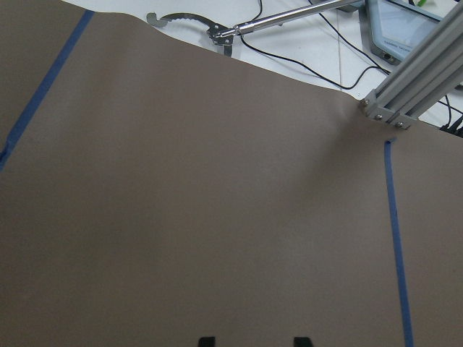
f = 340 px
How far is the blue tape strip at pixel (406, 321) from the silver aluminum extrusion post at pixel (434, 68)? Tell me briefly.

approx 0.268m

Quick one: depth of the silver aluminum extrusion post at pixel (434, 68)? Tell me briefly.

The camera is 0.368m from the silver aluminum extrusion post at pixel (434, 68).

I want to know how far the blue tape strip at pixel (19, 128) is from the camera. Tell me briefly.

Approximately 0.303m.

